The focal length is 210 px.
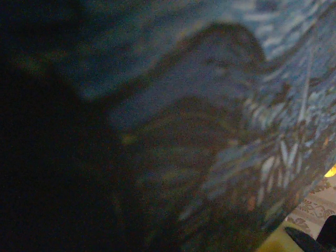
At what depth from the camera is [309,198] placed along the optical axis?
0.542m

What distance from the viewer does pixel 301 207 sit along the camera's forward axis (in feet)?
1.794
